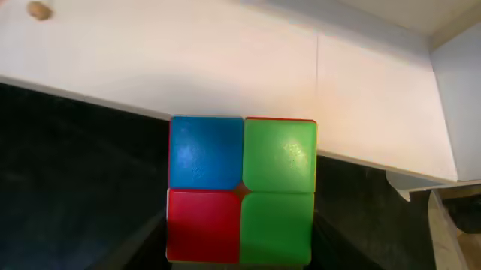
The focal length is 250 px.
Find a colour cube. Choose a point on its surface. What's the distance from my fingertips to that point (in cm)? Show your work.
Where the fingertips would meet: pixel (239, 212), depth ≈ 9.9 cm
Colour cube: pixel (243, 161), depth ≈ 8.2 cm
Ahead = object depth − fingertip depth = 8.2 − 9.9 = -1.7 cm
Right of the fingertips ≈ 0.1 cm
Down from the fingertips ≈ -2.2 cm
Total distance = √(ahead² + right² + down²) = √((-1.7)² + 0.1² + (-2.2)²) = 2.8 cm
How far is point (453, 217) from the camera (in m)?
0.351
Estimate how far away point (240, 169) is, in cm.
8.2
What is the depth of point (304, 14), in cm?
28.4
